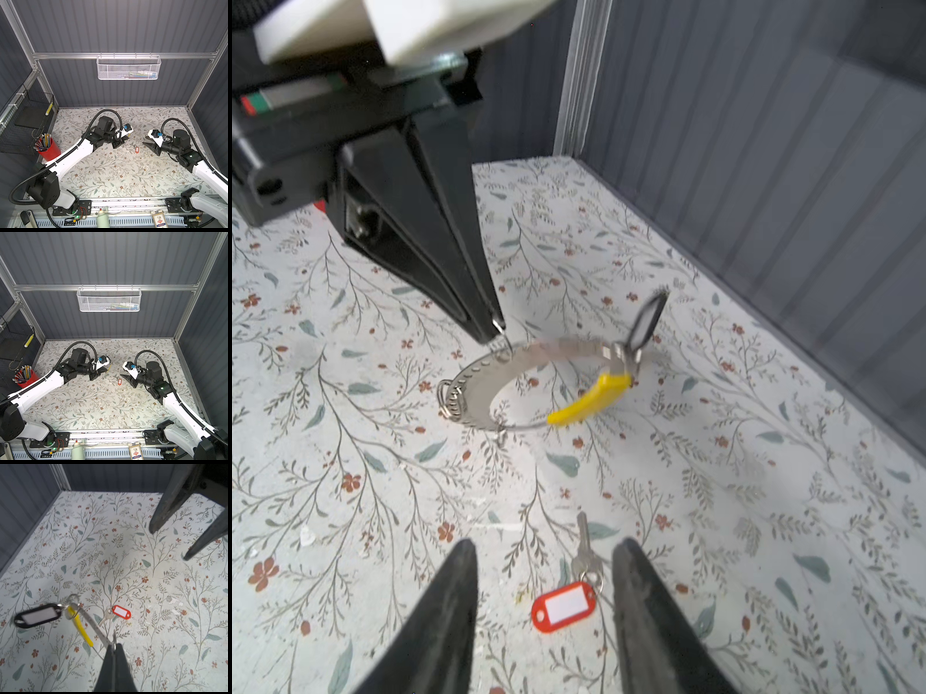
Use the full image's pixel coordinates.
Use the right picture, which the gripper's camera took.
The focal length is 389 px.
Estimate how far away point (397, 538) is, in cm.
29.7
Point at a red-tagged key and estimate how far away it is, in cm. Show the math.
Pixel: (563, 606)
Opposite edges: (531, 620), (595, 593)
Size in pixels = sqrt((595 - 531)^2 + (620 - 593)^2) = 69 px
True size: about 5.0 cm
Distance from the camera = focal length * true size / size in pixels = 389 * 5.0 / 69 = 28.2 cm
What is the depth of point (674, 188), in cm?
66.6
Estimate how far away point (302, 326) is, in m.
0.415
